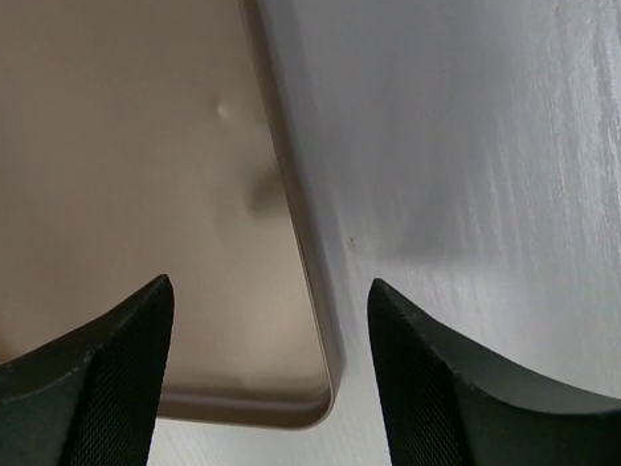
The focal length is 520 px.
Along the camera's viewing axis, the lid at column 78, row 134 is 17.6 centimeters out.
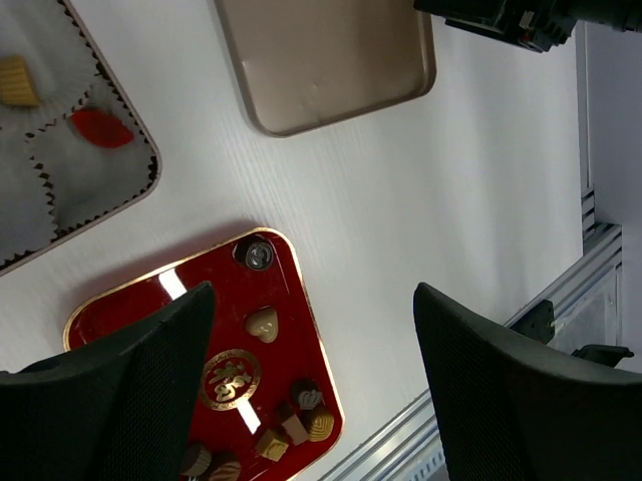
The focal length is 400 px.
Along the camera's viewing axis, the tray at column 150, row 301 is 28.1 centimeters out.
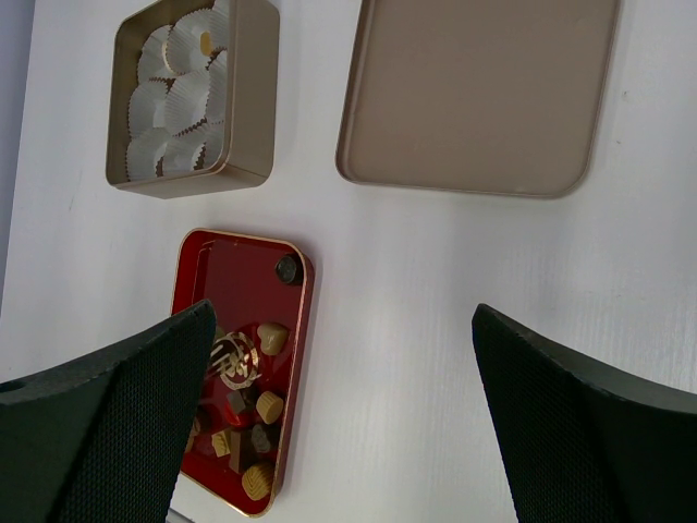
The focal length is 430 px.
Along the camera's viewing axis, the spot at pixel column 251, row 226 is 41.1 centimeters out.
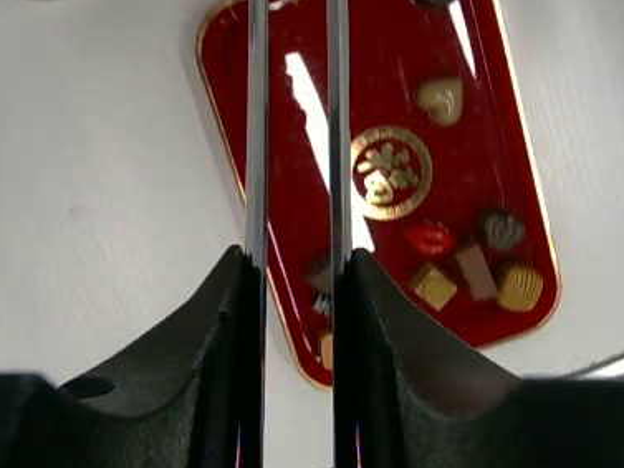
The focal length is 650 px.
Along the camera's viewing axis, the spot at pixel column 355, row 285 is 13.0 centimeters out.
